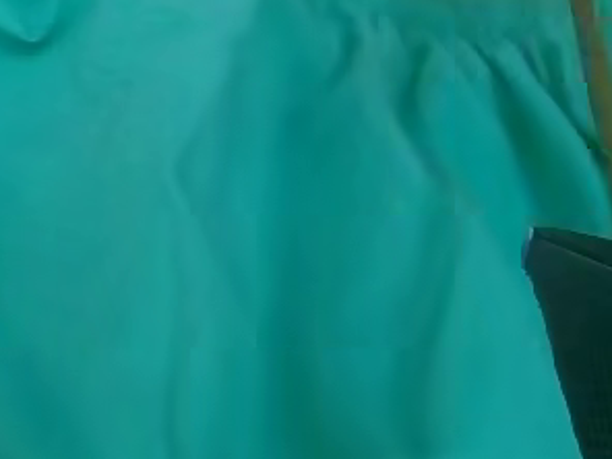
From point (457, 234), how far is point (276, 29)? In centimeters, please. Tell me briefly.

A string stretched from point (457, 234) to point (276, 29) would measure 7.3 centimeters.

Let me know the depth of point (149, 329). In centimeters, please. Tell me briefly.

Point (149, 329) has a depth from the camera of 16.7 centimeters.

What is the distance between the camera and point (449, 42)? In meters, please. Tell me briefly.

The estimated depth of point (449, 42) from the camera is 0.248 meters.

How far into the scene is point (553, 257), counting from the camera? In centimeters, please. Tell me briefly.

From the viewpoint of this photo, point (553, 257) is 10.3 centimeters away.

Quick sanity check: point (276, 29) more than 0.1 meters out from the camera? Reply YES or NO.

YES

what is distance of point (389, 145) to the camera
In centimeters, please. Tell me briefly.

The estimated depth of point (389, 145) from the camera is 21.0 centimeters.

